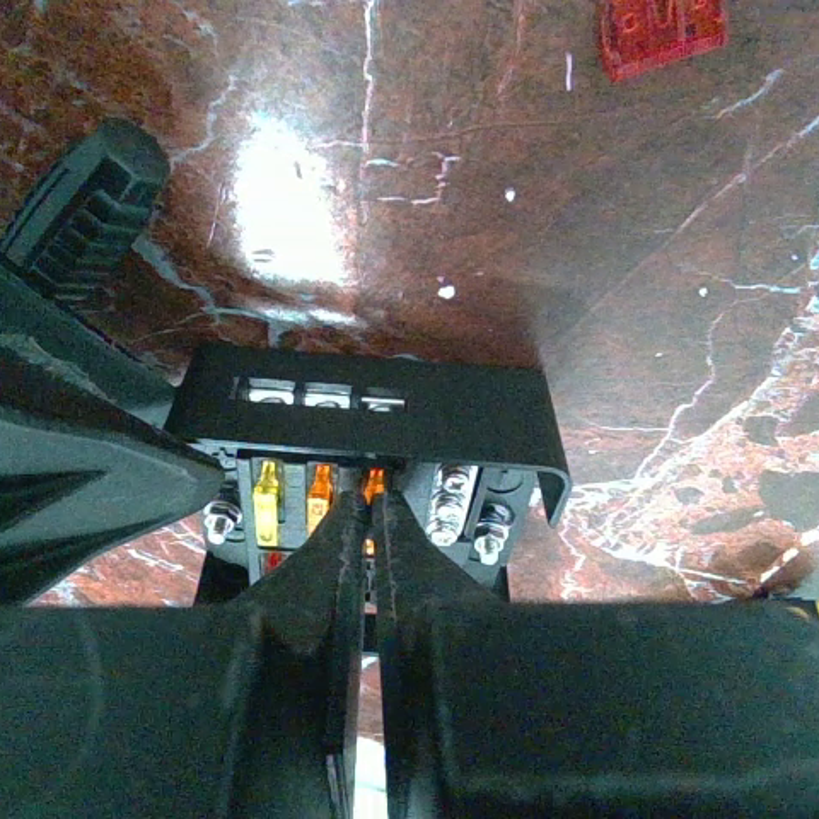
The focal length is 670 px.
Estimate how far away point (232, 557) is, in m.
0.197
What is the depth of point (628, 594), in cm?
22.3
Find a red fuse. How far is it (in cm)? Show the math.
Position in the image: (645, 34)
Opposite edges: (599, 40), (726, 40)
Span in pixels = 726 - 599 = 127 px
True span ≈ 2.0 cm
Depth = focal length × true span / span in pixels = 670 × 2.0 / 127 = 10.6 cm
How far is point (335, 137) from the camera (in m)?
0.124
